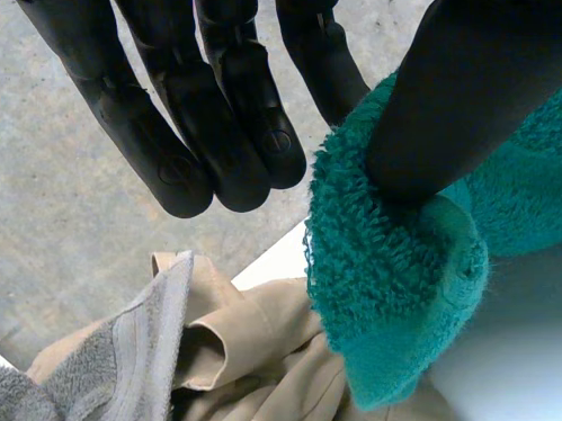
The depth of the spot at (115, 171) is 0.565 m.
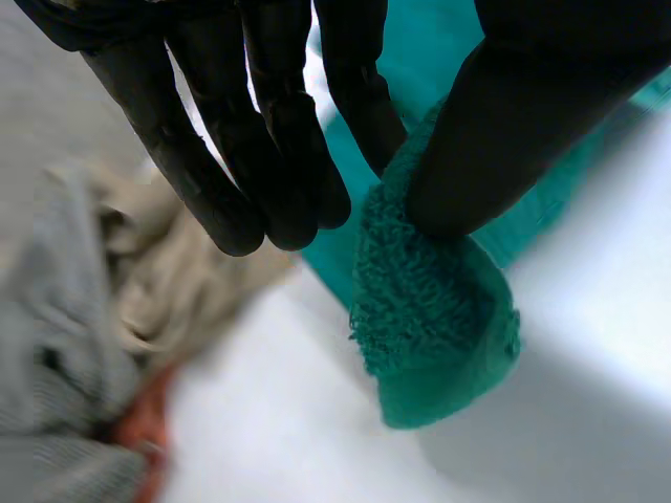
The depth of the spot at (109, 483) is 0.241 m.
